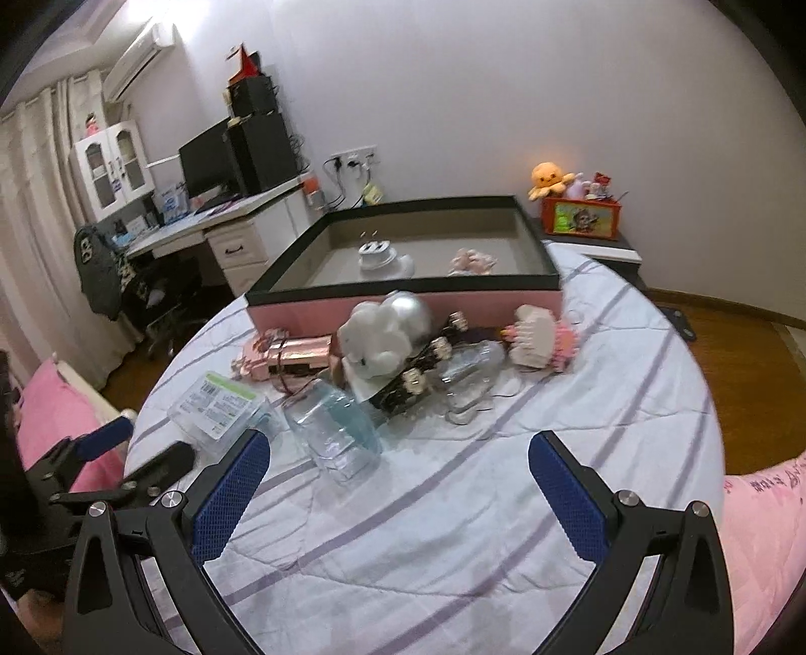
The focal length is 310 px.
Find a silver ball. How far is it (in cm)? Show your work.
Pixel: (415, 317)
Endpoints: (395, 291), (429, 338)
Size in pixels = √((429 - 395)² + (338 - 291)²) = 58 px
Physical size ≈ 4.2 cm
Distance from the camera = focal length · physical size / size in pixels = 310 · 4.2 / 58 = 22.4 cm
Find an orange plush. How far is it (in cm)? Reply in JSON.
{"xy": [547, 176], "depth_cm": 97.8}
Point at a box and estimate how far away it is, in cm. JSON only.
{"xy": [309, 292], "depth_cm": 25.8}
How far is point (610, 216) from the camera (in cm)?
94.4
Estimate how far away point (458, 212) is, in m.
0.403
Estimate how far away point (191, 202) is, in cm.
162.8
